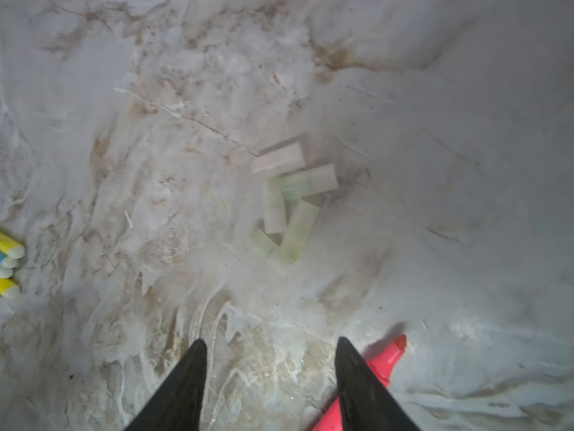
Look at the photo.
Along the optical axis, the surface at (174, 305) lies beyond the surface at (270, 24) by 3.6 cm.
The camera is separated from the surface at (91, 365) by 24.4 cm.
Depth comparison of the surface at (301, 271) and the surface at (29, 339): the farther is the surface at (29, 339).
